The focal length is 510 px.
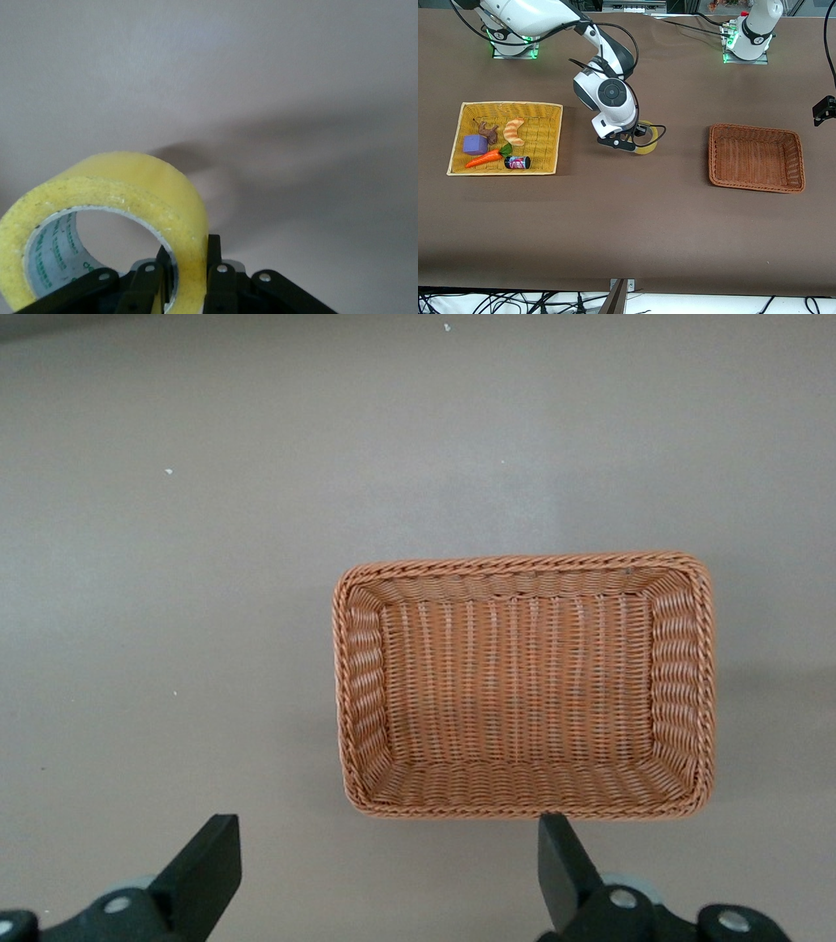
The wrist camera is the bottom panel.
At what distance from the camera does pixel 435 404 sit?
511 millimetres

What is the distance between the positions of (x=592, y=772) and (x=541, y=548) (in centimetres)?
22.9

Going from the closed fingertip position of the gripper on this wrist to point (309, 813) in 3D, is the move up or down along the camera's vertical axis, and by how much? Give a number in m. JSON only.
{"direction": "down", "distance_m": 0.134}

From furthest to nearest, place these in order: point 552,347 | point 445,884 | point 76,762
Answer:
point 76,762, point 445,884, point 552,347

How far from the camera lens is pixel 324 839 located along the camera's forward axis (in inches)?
21.80

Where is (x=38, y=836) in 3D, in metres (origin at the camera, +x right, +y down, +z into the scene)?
(-0.452, 0.239, 0.592)

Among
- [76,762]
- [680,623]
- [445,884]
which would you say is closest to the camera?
[680,623]

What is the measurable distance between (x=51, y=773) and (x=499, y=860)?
20.56 inches

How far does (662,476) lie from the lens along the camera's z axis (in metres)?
0.493

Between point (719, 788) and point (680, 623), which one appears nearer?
point (680, 623)

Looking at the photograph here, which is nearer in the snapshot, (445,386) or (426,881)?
(445,386)

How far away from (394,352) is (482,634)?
301 millimetres

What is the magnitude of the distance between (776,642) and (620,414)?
0.272 meters

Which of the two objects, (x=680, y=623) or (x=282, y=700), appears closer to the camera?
(x=680, y=623)

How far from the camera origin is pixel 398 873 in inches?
21.56

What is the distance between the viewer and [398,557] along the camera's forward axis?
0.525 metres

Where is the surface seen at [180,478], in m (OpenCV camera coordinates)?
(-0.261, -0.168, 0.544)

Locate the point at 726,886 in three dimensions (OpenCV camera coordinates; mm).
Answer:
(311, 257, 512)

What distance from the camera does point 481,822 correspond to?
534 millimetres

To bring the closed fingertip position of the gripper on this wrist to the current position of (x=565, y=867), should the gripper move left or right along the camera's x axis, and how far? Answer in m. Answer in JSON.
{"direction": "right", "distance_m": 0.044}

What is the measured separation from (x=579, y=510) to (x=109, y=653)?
533 millimetres

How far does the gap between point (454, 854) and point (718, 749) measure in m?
0.291

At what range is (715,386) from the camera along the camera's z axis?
482 millimetres

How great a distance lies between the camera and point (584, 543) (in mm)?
505

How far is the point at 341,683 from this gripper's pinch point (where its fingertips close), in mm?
325

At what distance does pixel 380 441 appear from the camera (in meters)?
0.519

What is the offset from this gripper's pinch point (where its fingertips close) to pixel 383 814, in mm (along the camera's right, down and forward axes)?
(-27, 112, 325)
